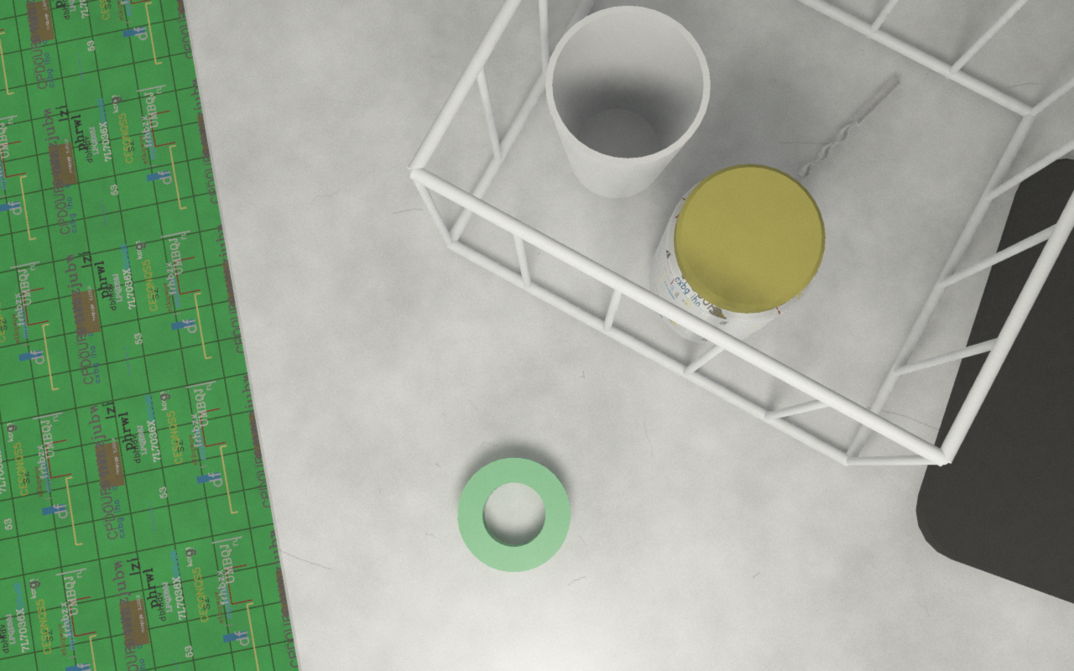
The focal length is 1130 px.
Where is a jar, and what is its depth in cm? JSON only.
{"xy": [739, 250], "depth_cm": 47.4}
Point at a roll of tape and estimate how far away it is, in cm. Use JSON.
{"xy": [481, 532], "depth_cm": 56.6}
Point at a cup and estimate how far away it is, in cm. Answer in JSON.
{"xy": [626, 96], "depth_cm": 59.0}
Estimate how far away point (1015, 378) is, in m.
0.58
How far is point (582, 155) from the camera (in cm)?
50.8
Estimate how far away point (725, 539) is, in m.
0.58
